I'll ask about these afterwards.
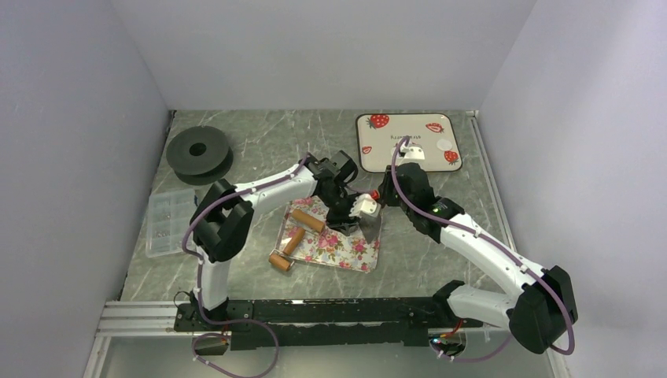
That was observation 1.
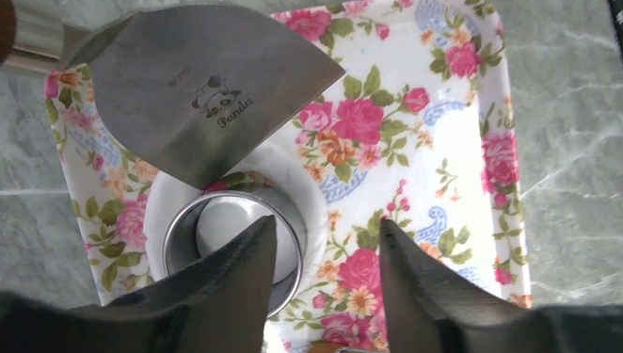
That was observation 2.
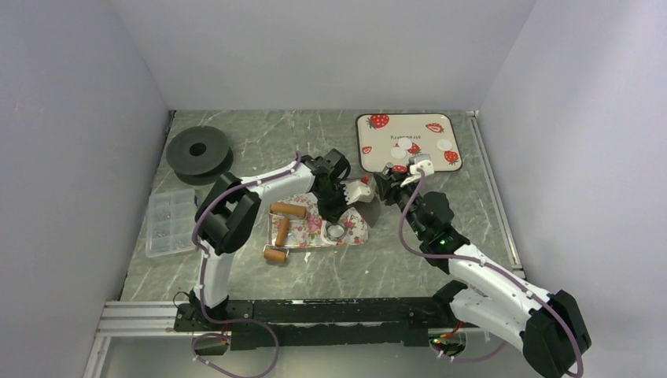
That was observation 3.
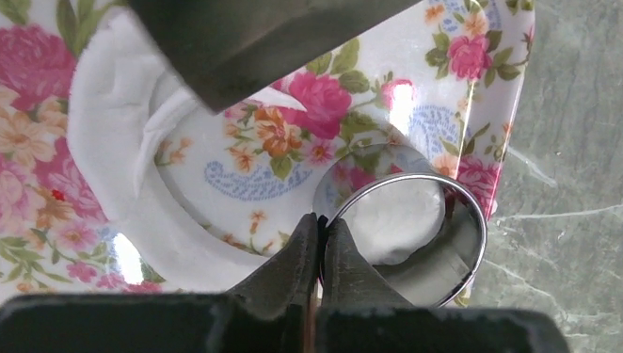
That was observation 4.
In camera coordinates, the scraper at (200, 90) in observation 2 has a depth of fifteen centimetres.
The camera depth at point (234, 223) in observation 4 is seventeen centimetres.
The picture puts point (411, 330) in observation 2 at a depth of seven centimetres.
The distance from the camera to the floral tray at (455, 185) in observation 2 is twenty-one centimetres.
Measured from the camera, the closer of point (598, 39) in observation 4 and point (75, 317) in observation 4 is point (75, 317) in observation 4.
